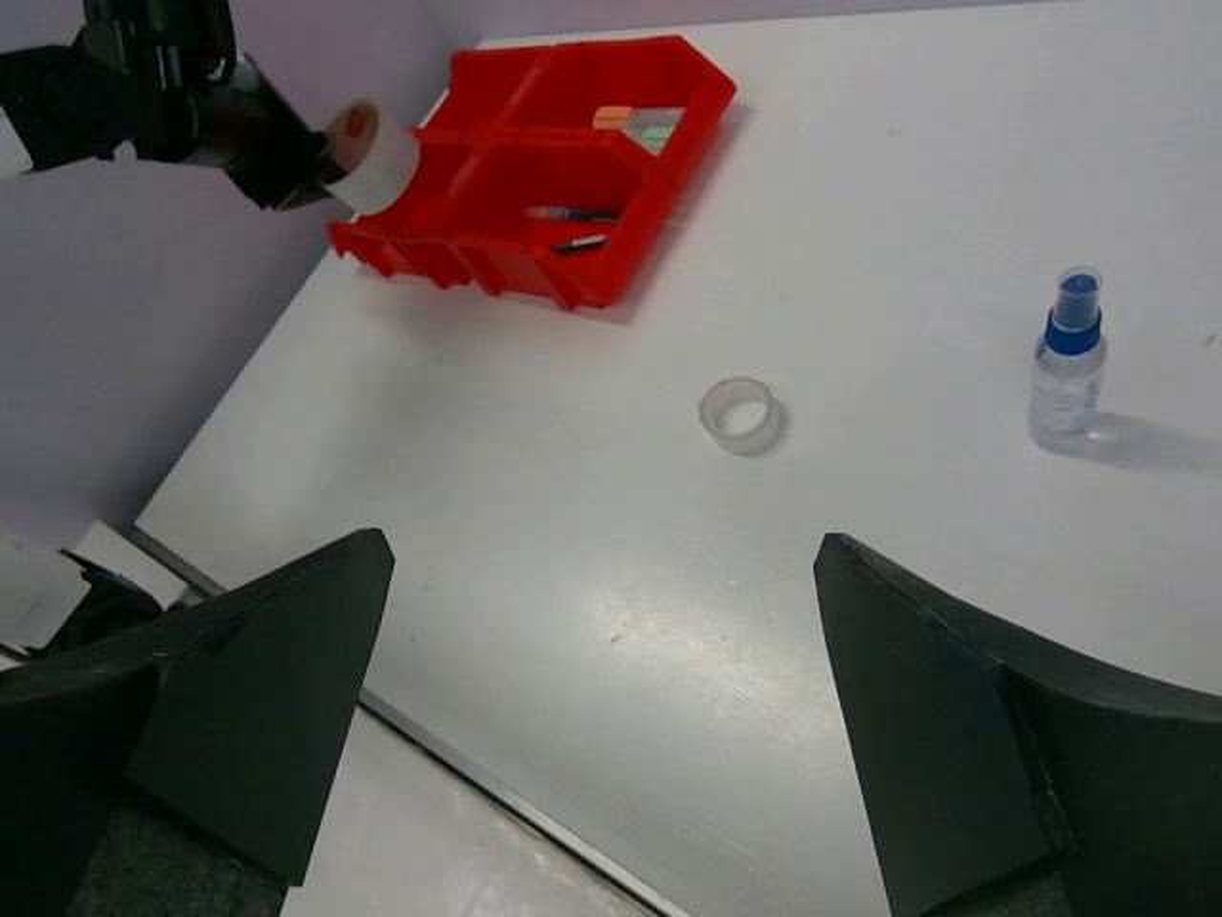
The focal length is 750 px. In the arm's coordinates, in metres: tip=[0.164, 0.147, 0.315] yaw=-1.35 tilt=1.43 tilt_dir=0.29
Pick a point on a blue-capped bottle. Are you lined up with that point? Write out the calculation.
Blue-capped bottle: pixel (1072, 348)
Where the gripper would land if lowered straight down: (863, 766)
Error right in the image ≈ 0.135 m
Error up in the image ≈ 0.162 m
Image right, in the arm's axes = (cos(yaw), sin(yaw)) = (cos(-1.35), sin(-1.35)) = (0.219, -0.976)
Image up, in the arm's axes = (-sin(yaw), cos(yaw)) = (0.976, 0.219)
Move = error right · image right + error up · image up = 0.135 · (0.219, -0.976) + 0.162 · (0.976, 0.219) = (0.188, -0.096) m
Goal = tip + move = (0.164, 0.147) + (0.188, -0.096) = (0.352, 0.051) m
Distance to move = √(0.188² + (-0.096)²) = 0.211 m
Lined up (within 0.02 m)? 0.211 ≥ 0.02, so no
